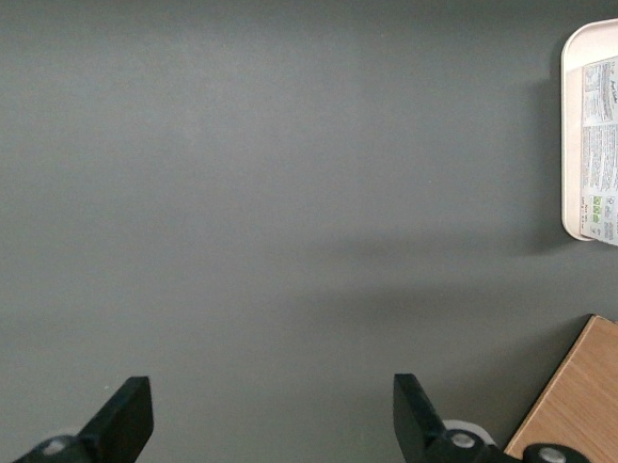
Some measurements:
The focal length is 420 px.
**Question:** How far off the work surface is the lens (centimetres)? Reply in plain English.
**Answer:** The camera is at 54.2cm.

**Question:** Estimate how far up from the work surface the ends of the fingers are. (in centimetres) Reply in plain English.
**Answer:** The tips are 39.5cm up.

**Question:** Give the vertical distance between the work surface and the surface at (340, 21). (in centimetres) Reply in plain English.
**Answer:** Its height is 0.0cm.

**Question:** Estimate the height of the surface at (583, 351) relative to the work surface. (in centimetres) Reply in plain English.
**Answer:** Its height is 2.7cm.

